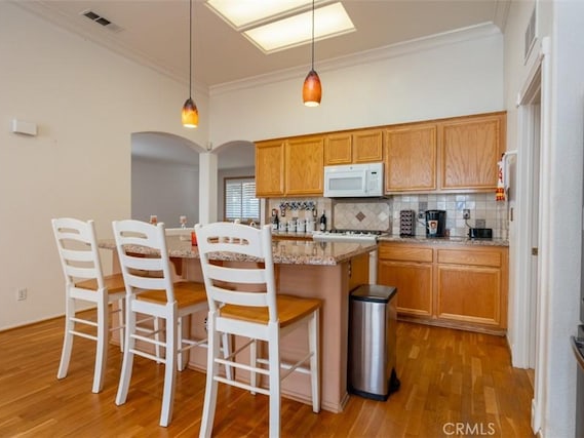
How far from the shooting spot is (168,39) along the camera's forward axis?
3861mm

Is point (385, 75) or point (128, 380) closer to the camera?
point (128, 380)

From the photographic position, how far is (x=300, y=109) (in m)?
4.66

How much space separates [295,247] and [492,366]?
1.77 m

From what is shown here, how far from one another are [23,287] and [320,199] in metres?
3.45

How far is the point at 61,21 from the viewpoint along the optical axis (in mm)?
3486

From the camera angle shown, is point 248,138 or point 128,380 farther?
point 248,138

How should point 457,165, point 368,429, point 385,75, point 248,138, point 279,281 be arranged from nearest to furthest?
point 368,429 < point 279,281 < point 457,165 < point 385,75 < point 248,138

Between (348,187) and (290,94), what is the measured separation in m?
1.76

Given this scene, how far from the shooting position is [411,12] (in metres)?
3.22

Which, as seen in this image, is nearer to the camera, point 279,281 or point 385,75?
point 279,281

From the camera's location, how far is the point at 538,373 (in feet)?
5.32

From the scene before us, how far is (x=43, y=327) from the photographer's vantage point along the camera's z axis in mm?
3242

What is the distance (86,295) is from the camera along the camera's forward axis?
2.21m

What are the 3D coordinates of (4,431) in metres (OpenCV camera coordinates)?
(-1.47, 1.09, 1.73)

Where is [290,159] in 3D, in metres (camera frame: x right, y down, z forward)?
(-0.01, -0.82, 4.47)

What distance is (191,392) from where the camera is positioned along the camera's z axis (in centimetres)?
209

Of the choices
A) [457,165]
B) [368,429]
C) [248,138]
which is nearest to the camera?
[368,429]

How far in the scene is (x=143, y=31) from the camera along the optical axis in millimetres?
3692

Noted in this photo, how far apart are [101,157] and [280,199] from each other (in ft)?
7.72

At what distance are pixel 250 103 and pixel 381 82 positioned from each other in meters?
2.03

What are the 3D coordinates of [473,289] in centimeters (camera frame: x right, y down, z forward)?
(175, 68, 305)

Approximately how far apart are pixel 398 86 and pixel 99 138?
12.0 feet
